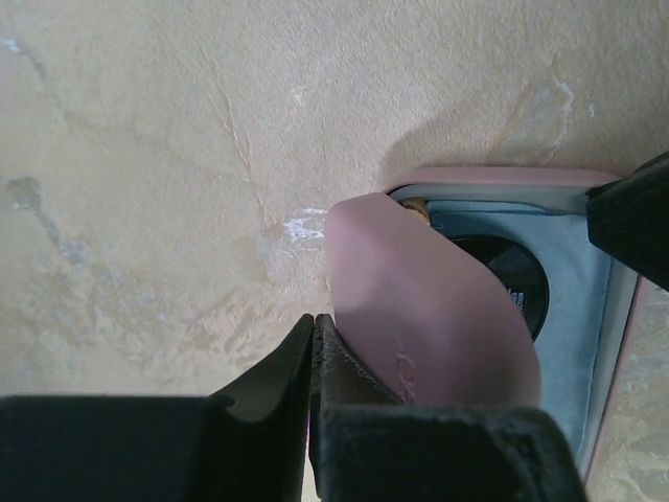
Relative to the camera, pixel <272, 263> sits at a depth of 6.4 inches.
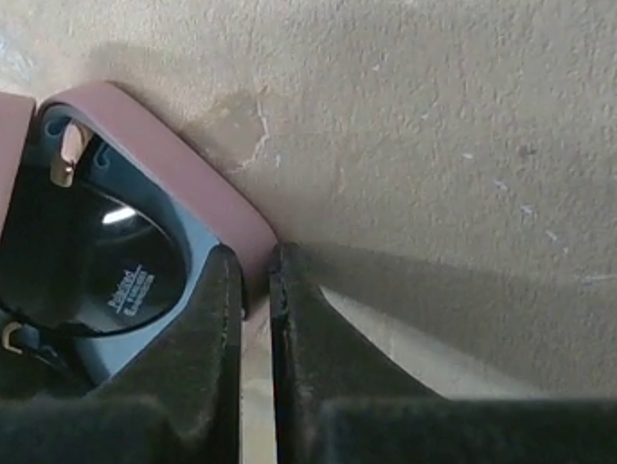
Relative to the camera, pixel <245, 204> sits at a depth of 5.8 inches.
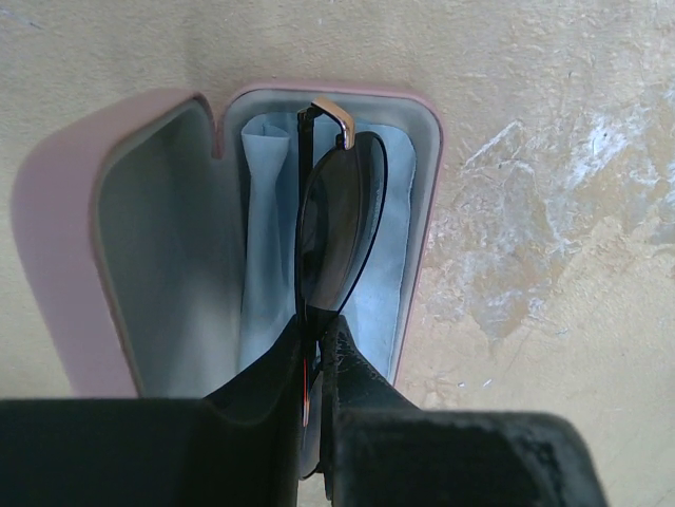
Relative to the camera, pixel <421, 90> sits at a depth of 5.1 inches.
